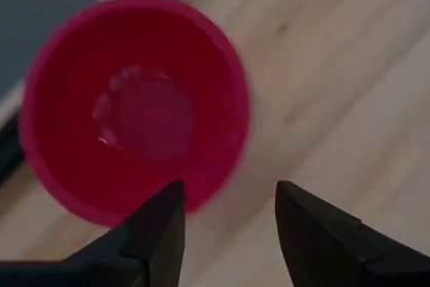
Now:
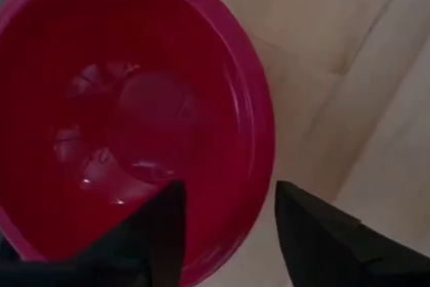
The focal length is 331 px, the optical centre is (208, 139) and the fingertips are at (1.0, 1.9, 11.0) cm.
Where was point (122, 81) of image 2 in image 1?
[144, 81]
